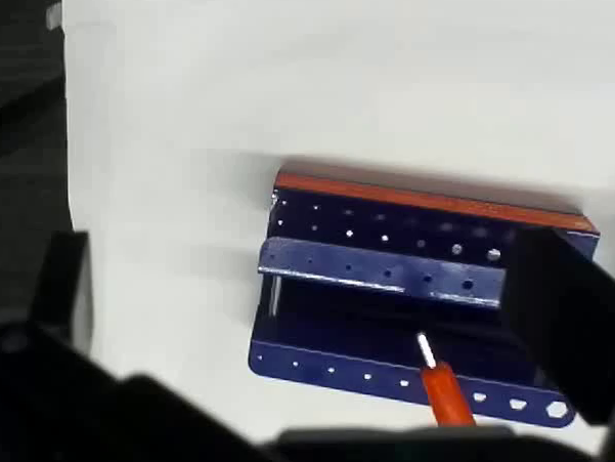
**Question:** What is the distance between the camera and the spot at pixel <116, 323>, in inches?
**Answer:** 21.1

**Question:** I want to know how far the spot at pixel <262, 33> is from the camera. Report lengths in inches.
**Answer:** 18.3

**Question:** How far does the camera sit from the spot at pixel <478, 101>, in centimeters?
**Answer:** 47.7

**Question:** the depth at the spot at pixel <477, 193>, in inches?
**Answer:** 19.7

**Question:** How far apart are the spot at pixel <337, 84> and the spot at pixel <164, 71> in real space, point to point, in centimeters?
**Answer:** 11.0

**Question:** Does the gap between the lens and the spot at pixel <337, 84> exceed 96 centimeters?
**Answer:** No

